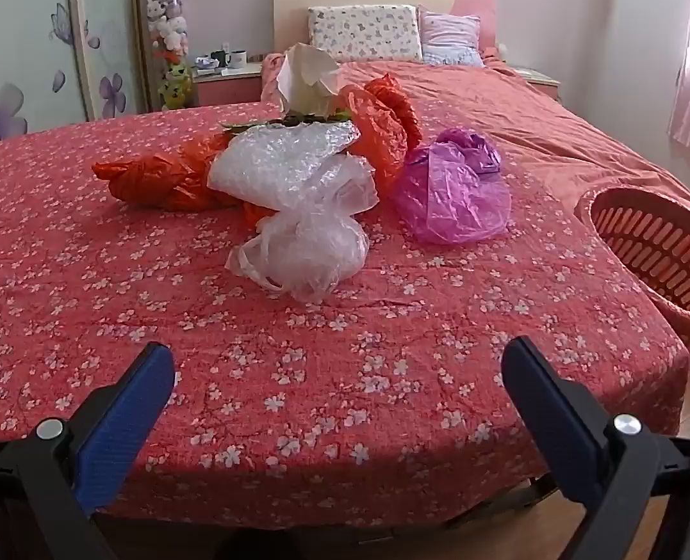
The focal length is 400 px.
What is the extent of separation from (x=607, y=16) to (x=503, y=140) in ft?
8.016

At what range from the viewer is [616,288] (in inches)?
10.86

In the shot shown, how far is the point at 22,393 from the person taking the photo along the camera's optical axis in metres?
0.180

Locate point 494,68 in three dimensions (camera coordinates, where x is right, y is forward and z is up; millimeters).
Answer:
(943, 2074, 1289)

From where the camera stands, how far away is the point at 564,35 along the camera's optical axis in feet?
7.641

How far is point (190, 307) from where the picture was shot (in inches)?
9.95

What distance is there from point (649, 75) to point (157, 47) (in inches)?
133.65

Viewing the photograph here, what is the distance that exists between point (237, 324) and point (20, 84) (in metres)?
1.447

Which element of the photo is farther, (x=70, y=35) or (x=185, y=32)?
(x=185, y=32)

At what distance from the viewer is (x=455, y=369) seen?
0.733ft

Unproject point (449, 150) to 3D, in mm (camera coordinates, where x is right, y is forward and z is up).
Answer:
(99, 348, 120)

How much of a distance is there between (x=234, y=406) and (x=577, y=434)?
0.173 m

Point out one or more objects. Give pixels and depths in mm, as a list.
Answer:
- flowered table (20, 299): 238 mm

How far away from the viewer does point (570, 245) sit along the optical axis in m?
0.320

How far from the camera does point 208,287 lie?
0.268 m

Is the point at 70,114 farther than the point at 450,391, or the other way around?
the point at 70,114

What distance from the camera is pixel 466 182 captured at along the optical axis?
1.098 feet

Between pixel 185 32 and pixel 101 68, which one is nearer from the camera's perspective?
pixel 101 68
